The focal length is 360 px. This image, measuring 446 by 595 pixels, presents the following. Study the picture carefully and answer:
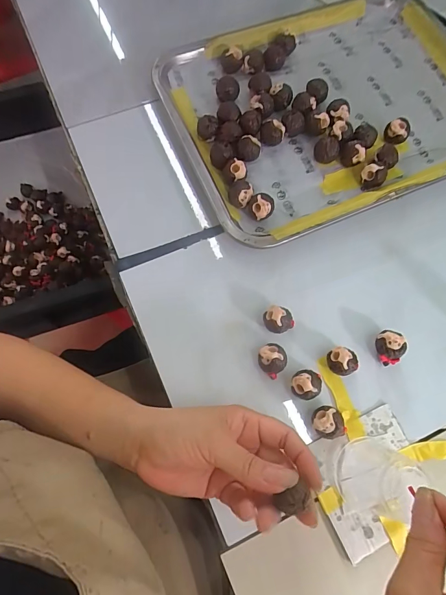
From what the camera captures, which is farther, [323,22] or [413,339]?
[323,22]

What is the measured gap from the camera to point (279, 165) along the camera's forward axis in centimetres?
38.9

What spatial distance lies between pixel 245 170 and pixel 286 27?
0.745 feet

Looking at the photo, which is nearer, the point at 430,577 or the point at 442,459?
the point at 430,577

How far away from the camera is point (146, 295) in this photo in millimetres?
342

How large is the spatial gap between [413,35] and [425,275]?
0.339 meters

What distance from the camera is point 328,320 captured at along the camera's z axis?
34.2 cm

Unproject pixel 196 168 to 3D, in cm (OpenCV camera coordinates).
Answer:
(-2.6, -13.0, 36.3)

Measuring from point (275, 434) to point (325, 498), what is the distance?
0.076 m

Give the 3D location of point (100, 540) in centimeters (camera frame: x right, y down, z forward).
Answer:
(-7.5, 14.8, 22.0)

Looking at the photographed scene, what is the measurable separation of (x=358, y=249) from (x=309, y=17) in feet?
1.057

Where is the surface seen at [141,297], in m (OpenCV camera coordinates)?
(-0.077, 0.000, 0.343)

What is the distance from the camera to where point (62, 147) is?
68.6 cm

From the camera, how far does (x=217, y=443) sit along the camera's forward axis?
0.795ft

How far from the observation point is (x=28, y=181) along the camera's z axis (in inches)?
27.31

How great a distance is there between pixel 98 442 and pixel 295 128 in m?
0.360

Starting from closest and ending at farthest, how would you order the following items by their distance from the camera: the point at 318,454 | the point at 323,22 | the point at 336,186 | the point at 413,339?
the point at 318,454 → the point at 413,339 → the point at 336,186 → the point at 323,22

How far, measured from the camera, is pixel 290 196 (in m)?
0.378

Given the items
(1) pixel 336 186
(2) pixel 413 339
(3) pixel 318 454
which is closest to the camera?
(3) pixel 318 454

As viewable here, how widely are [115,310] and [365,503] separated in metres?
0.472

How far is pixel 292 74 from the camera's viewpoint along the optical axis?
0.439 m

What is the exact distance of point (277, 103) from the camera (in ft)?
1.305

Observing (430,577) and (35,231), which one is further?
(35,231)
